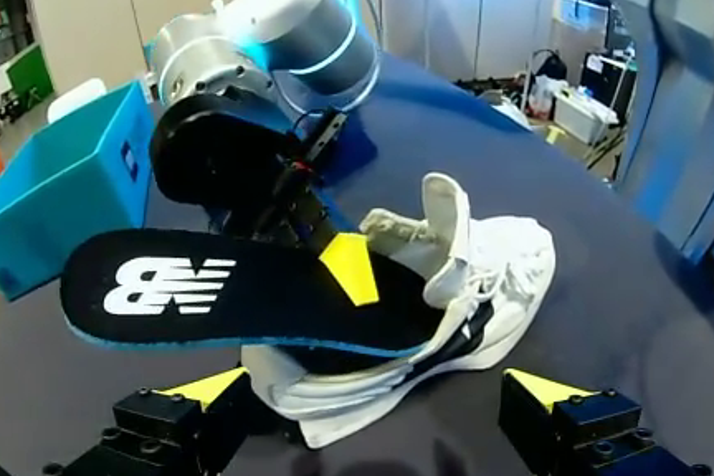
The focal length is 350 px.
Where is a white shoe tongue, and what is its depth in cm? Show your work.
Pixel: (450, 194)
Edge pixels: (445, 175), (447, 304)
Apparent size = sqrt((447 - 445)^2 + (304 - 175)^2) = 129 px
True size ≈ 7.2 cm
Distance = focal length * true size / apparent size = 350 * 7.2 / 129 = 19.5 cm
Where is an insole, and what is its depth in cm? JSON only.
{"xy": [141, 288], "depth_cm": 10.4}
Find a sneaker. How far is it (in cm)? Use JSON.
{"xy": [486, 268], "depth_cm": 22.7}
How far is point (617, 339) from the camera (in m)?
0.275
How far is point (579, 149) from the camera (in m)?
1.999
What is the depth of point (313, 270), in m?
0.179
